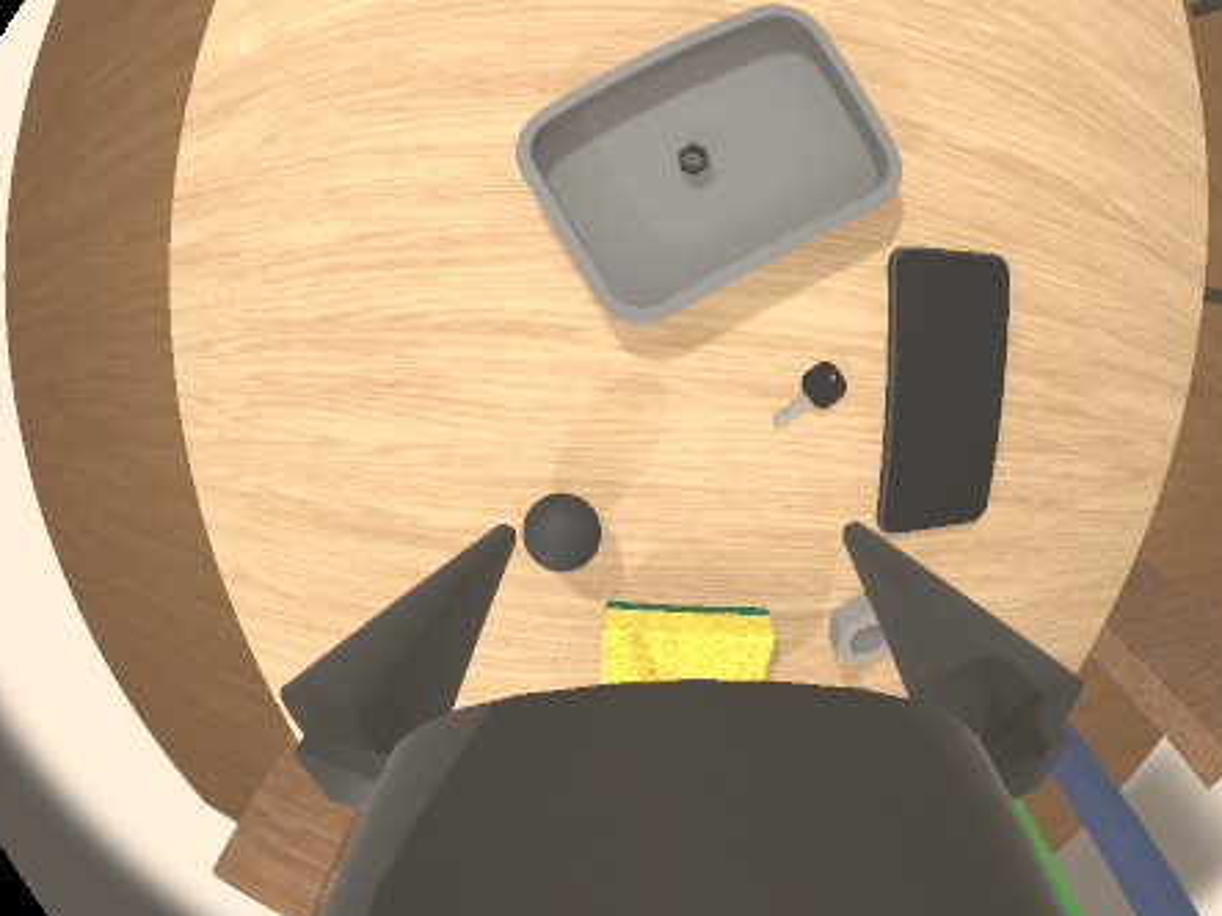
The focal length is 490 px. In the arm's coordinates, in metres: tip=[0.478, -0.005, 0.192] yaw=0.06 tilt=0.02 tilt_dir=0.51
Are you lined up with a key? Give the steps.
Key: at (815, 390)
Spot straight below the gripper: (673, 427)
Error right in the image: about 0.069 m
Error up in the image: about 0.019 m
Image right, in the arm's axes = (cos(yaw), sin(yaw)) = (cos(0.06), sin(0.06)) = (0.998, 0.060)
Image up, in the arm's axes = (-sin(yaw), cos(yaw)) = (-0.060, 0.998)
Move = error right * image right + error up * image up = 0.069 * (0.998, 0.060) + 0.019 * (-0.060, 0.998) = (0.068, 0.023) m
Target = tip + move = (0.478, -0.005) + (0.068, 0.023) = (0.546, 0.018) m
Distance to move = sqrt(0.068^2 + 0.023^2) = 0.072 m
Lined up (within 0.02 m)? 0.072 >= 0.02, so no
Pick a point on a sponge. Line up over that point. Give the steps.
Sponge: at (685, 641)
Spot straight below the gripper: (673, 427)
Error right in the image: about 0.005 m
Error up in the image: about -0.112 m
Image right, in the arm's axes = (cos(yaw), sin(yaw)) = (cos(0.06), sin(0.06)) = (0.998, 0.060)
Image up, in the arm's axes = (-sin(yaw), cos(yaw)) = (-0.060, 0.998)
Move = error right * image right + error up * image up = 0.005 * (0.998, 0.060) + (-0.112) * (-0.060, 0.998) = (0.012, -0.111) m
Target = tip + move = (0.478, -0.005) + (0.012, -0.111) = (0.490, -0.116) m
Distance to move = sqrt(0.012^2 + (-0.111)^2) = 0.112 m
Lined up to begin with (within 0.02 m)? 0.112 >= 0.02, so no
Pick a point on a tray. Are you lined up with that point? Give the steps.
Tray: at (754, 180)
Spot straight below the gripper: (673, 427)
Error right in the image: about 0.037 m
Error up in the image: about 0.119 m
Image right, in the arm's axes = (cos(yaw), sin(yaw)) = (cos(0.06), sin(0.06)) = (0.998, 0.060)
Image up, in the arm's axes = (-sin(yaw), cos(yaw)) = (-0.060, 0.998)
Move = error right * image right + error up * image up = 0.037 * (0.998, 0.060) + 0.119 * (-0.060, 0.998) = (0.030, 0.121) m
Target = tip + move = (0.478, -0.005) + (0.030, 0.121) = (0.508, 0.116) m
Distance to move = sqrt(0.030^2 + 0.121^2) = 0.125 m
Lined up (within 0.02 m)? 0.125 >= 0.02, so no
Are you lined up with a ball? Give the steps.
Ball: at (561, 533)
Spot straight below the gripper: (673, 427)
Error right in the image: about -0.052 m
Error up in the image: about -0.039 m
Image right, in the arm's axes = (cos(yaw), sin(yaw)) = (cos(0.06), sin(0.06)) = (0.998, 0.060)
Image up, in the arm's axes = (-sin(yaw), cos(yaw)) = (-0.060, 0.998)
Move = error right * image right + error up * image up = -0.052 * (0.998, 0.060) + (-0.039) * (-0.060, 0.998) = (-0.050, -0.042) m
Target = tip + move = (0.478, -0.005) + (-0.050, -0.042) = (0.428, -0.047) m
Distance to move = sqrt((-0.050)^2 + (-0.042)^2) = 0.065 m
Lined up (within 0.02 m)? 0.065 >= 0.02, so no
